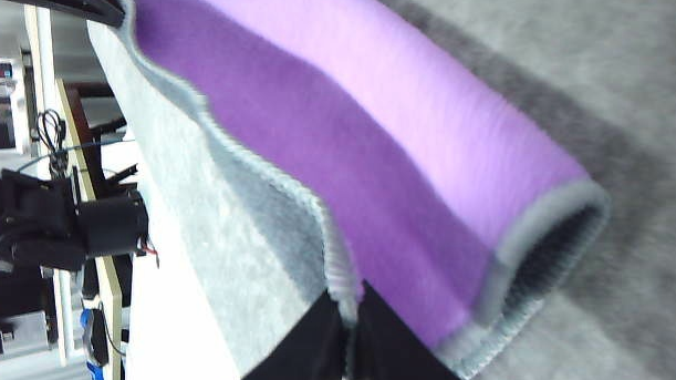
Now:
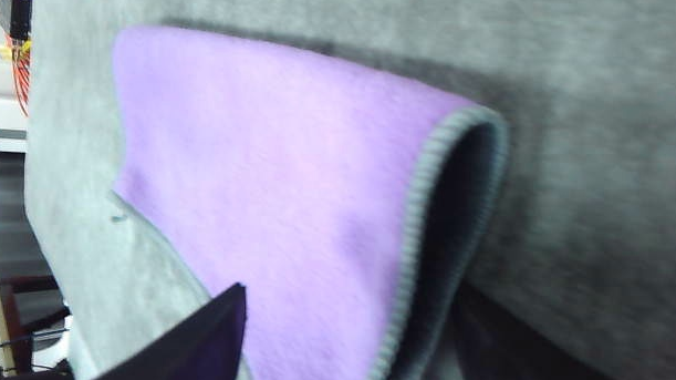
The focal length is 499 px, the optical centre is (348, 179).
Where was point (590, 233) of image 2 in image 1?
[651, 335]
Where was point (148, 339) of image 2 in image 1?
[217, 212]
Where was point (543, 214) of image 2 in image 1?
[612, 298]
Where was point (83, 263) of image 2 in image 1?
[151, 115]
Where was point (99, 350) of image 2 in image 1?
[169, 198]
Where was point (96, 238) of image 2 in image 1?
[163, 98]
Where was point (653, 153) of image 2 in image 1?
out of view
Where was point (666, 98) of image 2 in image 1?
out of view
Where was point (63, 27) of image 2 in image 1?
out of view
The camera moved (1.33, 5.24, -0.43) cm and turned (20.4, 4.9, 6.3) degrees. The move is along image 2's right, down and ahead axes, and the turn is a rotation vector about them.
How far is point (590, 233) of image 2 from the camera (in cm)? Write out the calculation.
Same point in image 1: (651, 335)
Lens distortion: small
Corrected for the turn = (651, 335) rotated by (-20.4, -4.9, -6.3) degrees = (671, 509)
Parallax in y = 509 − 233 = 276 px
Pixels from centre = 509 − 179 = 330 px
Depth = (focal length × move down − pixels from centre × move ahead) / parallax = (499 × 5.24 − 330 × (-0.43)) / 276 = (2614.76 − (-141.9)) / 276 = 2756.66 / 276 = 10.0 cm
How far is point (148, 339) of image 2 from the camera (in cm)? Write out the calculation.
Same point in image 1: (217, 212)
Lens distortion: small
Corrected for the turn = (217, 212) rotated by (-20.4, -4.9, -6.3) degrees = (170, 426)
Parallax in y = 426 − 339 = 87 px
Pixels from centre = 426 − 179 = 247 px
Depth = (focal length × move down − pixels from centre × move ahead) / parallax = (499 × 5.24 − 247 × (-0.43)) / 87 = (2614.76 − (-106.21)) / 87 = 2720.97 / 87 = 31.3 cm
